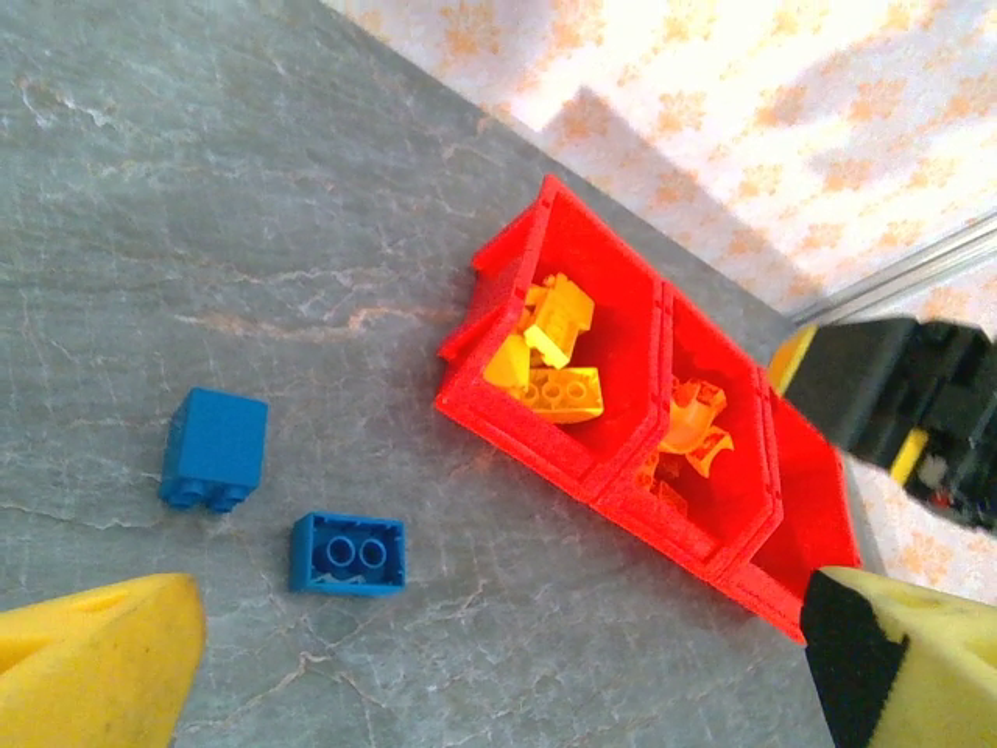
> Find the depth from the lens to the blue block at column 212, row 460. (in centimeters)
24.2 cm, roughly.
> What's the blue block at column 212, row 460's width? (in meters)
The blue block at column 212, row 460: about 0.039 m.
